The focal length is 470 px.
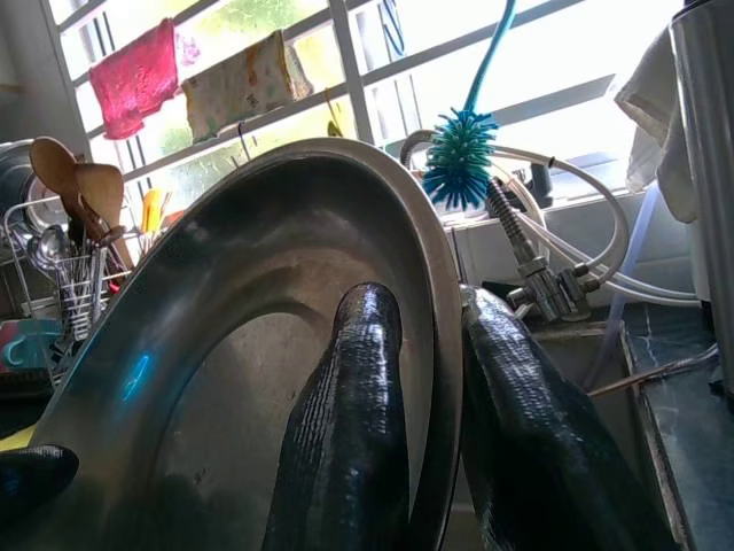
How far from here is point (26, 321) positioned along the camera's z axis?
2.432ft

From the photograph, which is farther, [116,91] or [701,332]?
[116,91]

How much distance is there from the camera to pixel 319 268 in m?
0.177

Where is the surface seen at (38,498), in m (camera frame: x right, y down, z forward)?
(-0.124, 0.087, 0.168)

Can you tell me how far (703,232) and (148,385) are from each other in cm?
32.7

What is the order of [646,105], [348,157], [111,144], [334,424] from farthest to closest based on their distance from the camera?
1. [111,144]
2. [646,105]
3. [348,157]
4. [334,424]

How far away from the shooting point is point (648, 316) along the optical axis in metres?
0.455

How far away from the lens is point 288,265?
190 mm

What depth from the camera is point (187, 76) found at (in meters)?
0.769

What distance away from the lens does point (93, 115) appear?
0.892m

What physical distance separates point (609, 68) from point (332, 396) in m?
0.573

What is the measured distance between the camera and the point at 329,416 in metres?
0.062

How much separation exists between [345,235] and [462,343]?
0.302 feet

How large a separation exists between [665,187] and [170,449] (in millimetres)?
394

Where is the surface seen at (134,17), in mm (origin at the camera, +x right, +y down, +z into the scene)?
(-441, -470, 848)

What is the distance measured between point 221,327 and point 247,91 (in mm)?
609

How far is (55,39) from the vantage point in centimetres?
88.6

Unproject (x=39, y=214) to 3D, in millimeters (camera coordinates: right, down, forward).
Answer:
(-531, -85, 723)

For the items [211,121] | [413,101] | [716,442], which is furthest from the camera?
[211,121]

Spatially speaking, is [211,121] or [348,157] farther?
[211,121]

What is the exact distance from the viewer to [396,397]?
0.214 feet

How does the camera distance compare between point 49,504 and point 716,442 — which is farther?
point 716,442

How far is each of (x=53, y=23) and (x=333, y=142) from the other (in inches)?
41.06
